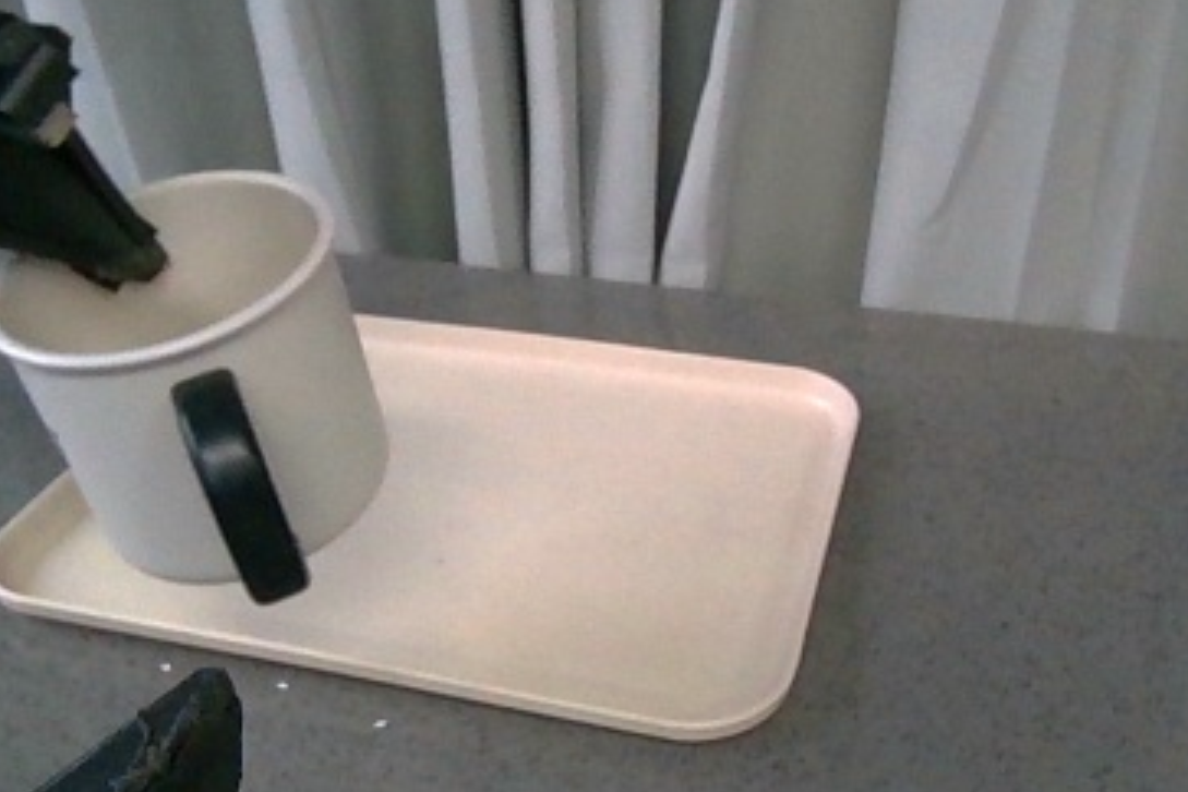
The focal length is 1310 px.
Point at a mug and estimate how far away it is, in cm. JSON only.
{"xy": [204, 397], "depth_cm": 34.7}
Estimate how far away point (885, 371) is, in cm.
62.3
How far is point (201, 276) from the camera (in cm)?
42.4
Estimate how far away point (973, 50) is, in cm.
55.7
